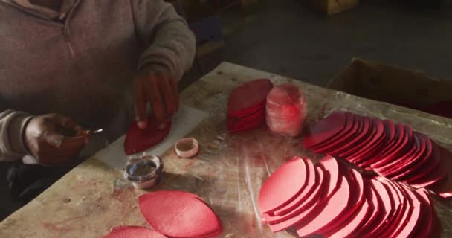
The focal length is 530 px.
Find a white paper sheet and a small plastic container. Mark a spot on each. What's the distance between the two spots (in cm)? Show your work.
White paper sheet: at (176, 134), depth ~ 99.3 cm
Small plastic container: at (286, 109), depth ~ 92.2 cm
Offset in the image plane ~ 20.4 cm
Depth offset = 99.3 - 92.2 = 7.1 cm
Distance = sqrt(offset in the image plane**2 + depth offset**2) = sqrt(20.4**2 + 7.1**2) = 21.6 cm
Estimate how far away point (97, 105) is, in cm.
111.7
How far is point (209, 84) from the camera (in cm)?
112.7
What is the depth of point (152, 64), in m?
1.046
